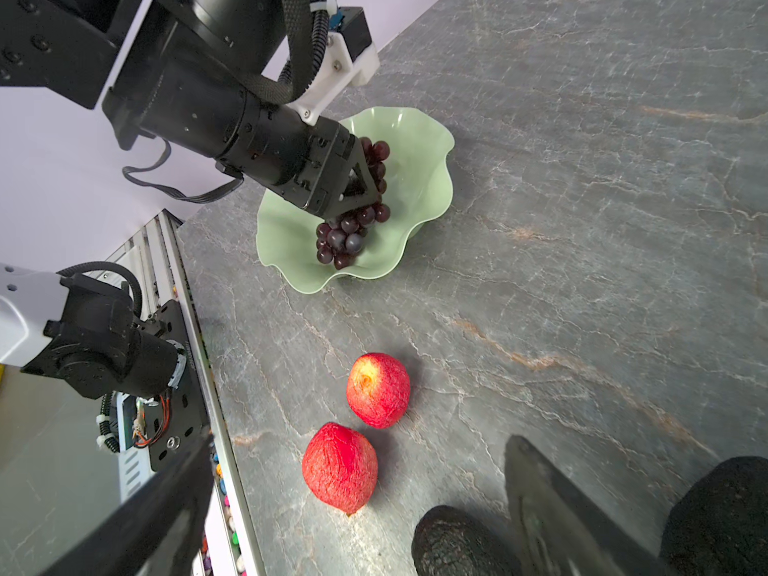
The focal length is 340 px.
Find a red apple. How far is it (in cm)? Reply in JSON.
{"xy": [376, 392], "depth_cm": 25.7}
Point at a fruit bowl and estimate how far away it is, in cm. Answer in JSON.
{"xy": [289, 243], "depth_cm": 40.0}
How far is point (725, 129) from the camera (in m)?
0.289
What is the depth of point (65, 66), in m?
0.160
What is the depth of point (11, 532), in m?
0.398
